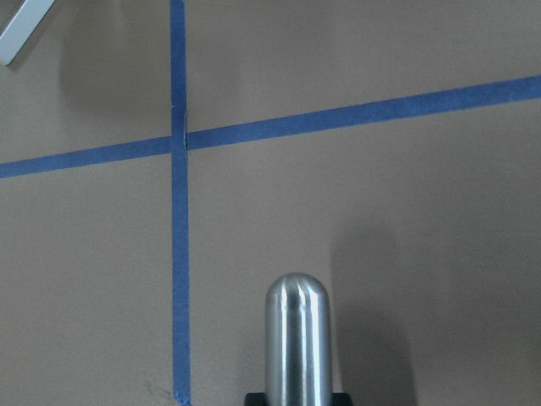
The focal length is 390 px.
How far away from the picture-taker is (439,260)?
165 millimetres

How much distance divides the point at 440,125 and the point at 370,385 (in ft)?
0.38

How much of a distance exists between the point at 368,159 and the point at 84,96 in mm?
175

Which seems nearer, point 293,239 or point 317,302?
point 317,302

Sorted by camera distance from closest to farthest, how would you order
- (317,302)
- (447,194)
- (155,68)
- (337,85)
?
(317,302) < (447,194) < (337,85) < (155,68)

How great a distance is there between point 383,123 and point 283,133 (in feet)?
0.16

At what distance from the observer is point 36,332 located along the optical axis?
231 millimetres

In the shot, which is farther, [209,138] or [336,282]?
[209,138]

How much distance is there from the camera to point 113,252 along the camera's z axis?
0.721ft

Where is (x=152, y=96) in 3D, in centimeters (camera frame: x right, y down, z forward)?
(-6.7, -6.2, 22.4)

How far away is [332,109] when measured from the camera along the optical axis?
18.8 centimetres

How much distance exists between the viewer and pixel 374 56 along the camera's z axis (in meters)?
0.18

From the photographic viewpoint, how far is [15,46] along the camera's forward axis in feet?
0.86

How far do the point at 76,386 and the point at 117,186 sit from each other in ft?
0.37

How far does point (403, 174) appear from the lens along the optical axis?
0.17 m

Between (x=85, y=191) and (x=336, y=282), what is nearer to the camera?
(x=336, y=282)

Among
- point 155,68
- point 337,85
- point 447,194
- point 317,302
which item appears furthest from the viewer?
point 155,68

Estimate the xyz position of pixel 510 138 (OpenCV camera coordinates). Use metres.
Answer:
(0.099, -0.028, 0.162)

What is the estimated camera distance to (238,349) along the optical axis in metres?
0.19

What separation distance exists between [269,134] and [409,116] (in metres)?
0.07

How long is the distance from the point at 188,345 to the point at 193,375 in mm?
15

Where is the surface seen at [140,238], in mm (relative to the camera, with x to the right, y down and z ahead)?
(-71, 18, 215)

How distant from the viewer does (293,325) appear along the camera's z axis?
13.2 cm
